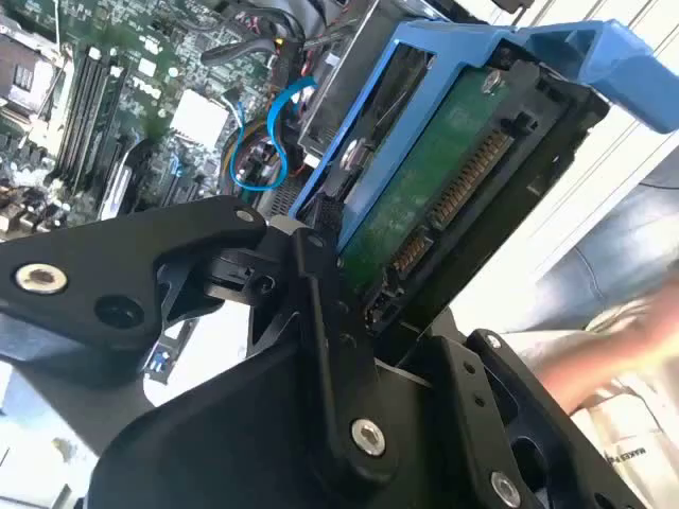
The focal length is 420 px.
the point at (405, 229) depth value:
11.0 centimeters.
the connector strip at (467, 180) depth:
9.9 centimeters.
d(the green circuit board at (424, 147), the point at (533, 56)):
3.3 centimeters.
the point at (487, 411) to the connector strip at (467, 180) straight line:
5.1 centimeters.
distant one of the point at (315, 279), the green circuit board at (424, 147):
The green circuit board at (424, 147).
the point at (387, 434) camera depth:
6.7 centimeters.
